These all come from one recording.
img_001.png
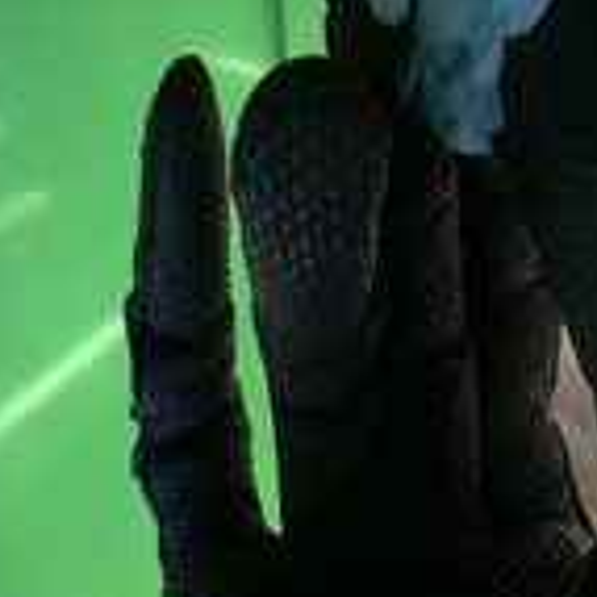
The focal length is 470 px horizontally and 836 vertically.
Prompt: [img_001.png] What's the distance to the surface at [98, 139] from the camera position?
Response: 78.2 centimetres

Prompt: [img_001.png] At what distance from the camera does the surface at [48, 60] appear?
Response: 72.3 centimetres

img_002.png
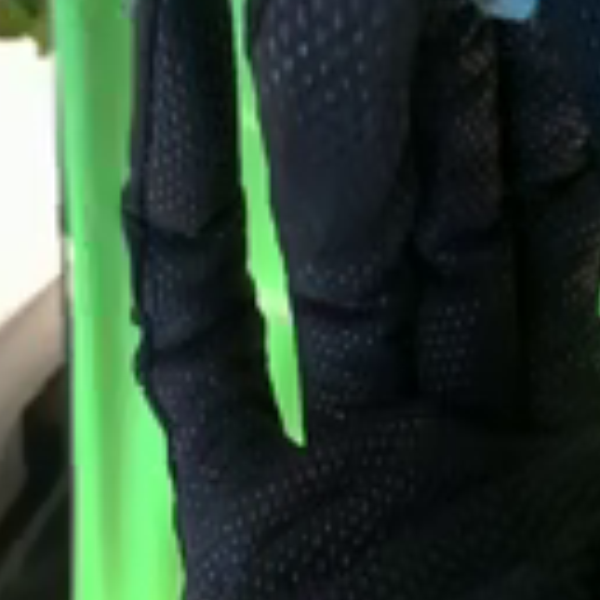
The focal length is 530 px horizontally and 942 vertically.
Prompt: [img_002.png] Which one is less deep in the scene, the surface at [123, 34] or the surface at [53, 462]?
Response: the surface at [123, 34]

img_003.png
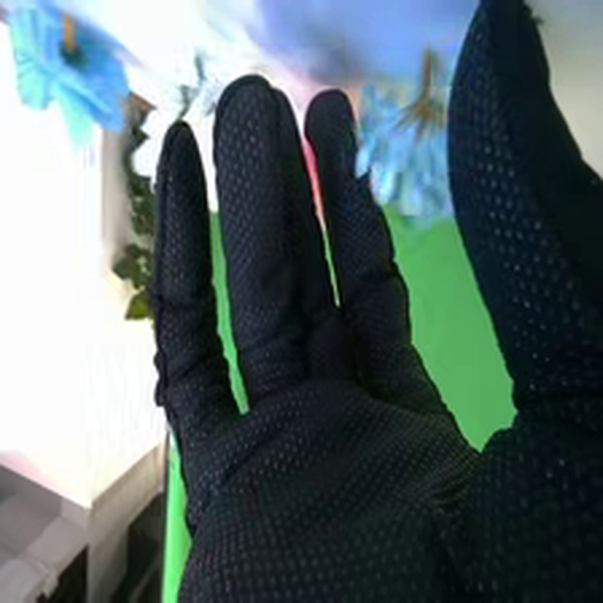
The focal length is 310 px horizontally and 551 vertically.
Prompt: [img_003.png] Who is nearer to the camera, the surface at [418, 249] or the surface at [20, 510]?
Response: the surface at [418, 249]

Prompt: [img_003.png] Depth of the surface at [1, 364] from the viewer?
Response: 298.0 centimetres

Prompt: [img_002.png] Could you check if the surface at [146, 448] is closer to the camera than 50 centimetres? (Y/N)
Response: N

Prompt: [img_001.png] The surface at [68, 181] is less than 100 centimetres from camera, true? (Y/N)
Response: Y

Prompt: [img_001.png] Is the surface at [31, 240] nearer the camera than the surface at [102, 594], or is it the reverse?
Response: the surface at [31, 240]

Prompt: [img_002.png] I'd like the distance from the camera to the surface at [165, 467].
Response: 108.7 centimetres

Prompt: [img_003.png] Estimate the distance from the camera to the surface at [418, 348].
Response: 79.1 centimetres

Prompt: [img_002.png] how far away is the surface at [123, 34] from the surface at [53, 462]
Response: 359.7 centimetres

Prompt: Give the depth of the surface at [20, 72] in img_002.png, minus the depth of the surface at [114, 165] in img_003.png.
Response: 53.2 centimetres

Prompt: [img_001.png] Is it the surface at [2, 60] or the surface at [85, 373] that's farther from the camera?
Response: the surface at [85, 373]

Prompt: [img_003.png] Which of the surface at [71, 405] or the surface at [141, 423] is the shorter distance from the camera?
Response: the surface at [71, 405]

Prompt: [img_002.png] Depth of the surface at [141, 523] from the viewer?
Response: 114.6 centimetres

